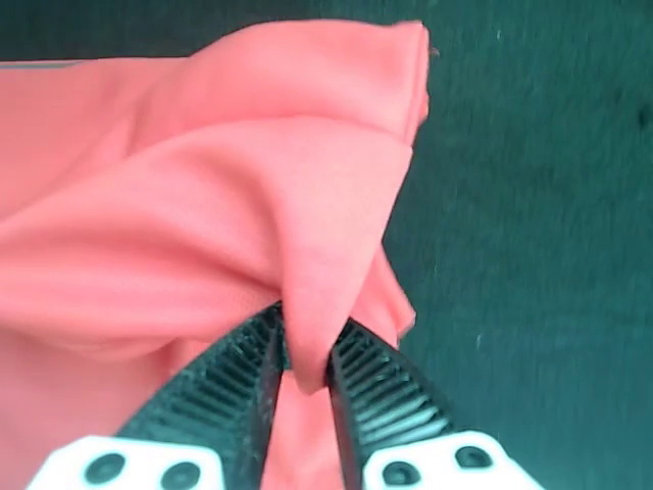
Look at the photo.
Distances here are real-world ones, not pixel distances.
Operator: Please compute the straight-line distance between the spot at [597, 67] and the spot at [523, 299]. Use a full sentence.
Robot: The straight-line distance between the spot at [597, 67] and the spot at [523, 299] is 10.6 cm.
Operator: Give me the depth of the spot at [523, 299]. Use a full sentence.
Robot: From the lens, the spot at [523, 299] is about 21.7 cm away.
Operator: From the camera, how far is the spot at [432, 162]? Use a full sentence.
Robot: From where the picture was taken, the spot at [432, 162] is about 20.4 cm away.
Operator: Is the camera more than 13 cm away from the spot at [186, 473]?
Robot: no
Operator: From this vantage point, how far off is the spot at [645, 341]? Use a full sentence.
Robot: The distance between the lens and the spot at [645, 341] is 22.3 cm.
Operator: Can you tell how far the spot at [355, 332] is from the camera? Use a full sentence.
Robot: In this image, the depth of the spot at [355, 332] is roughly 11.5 cm.
